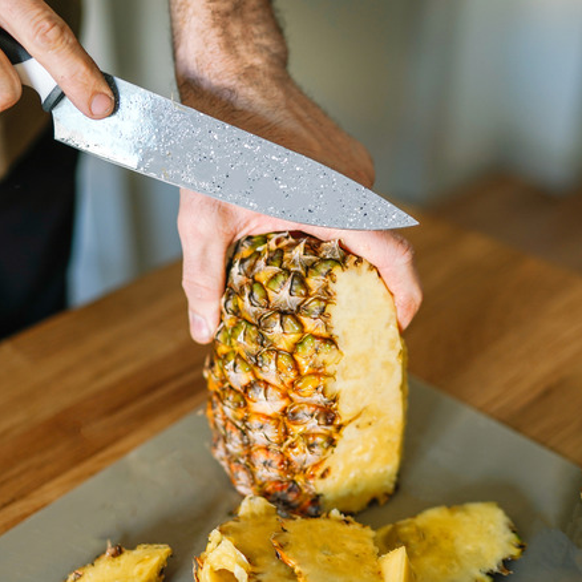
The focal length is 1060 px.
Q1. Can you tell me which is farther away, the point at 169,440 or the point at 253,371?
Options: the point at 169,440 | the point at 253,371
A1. the point at 169,440

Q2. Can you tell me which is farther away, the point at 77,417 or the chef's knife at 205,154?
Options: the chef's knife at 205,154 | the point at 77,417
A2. the point at 77,417

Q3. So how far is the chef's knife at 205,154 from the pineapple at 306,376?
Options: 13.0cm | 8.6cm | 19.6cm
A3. 13.0cm

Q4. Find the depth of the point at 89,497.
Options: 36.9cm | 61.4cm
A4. 61.4cm

